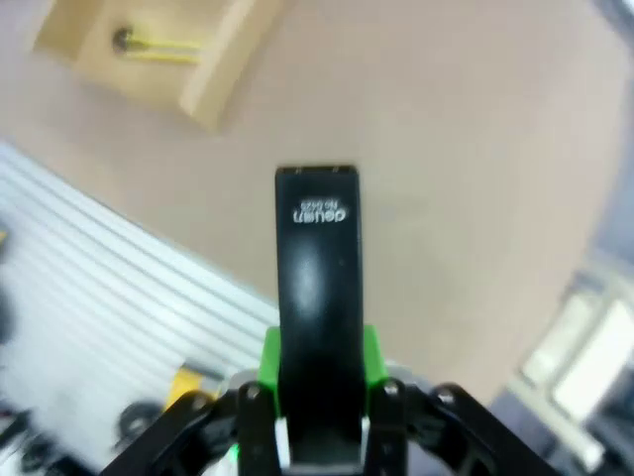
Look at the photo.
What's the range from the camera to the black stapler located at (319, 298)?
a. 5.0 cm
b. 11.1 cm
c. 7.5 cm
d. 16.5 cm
b. 11.1 cm
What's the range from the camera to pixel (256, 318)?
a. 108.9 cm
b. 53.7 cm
b. 53.7 cm
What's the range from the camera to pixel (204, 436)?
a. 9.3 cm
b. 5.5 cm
a. 9.3 cm
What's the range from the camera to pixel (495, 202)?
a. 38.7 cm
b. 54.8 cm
a. 38.7 cm
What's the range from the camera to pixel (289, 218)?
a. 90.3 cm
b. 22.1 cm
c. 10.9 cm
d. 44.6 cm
c. 10.9 cm
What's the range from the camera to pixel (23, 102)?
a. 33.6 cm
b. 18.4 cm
a. 33.6 cm
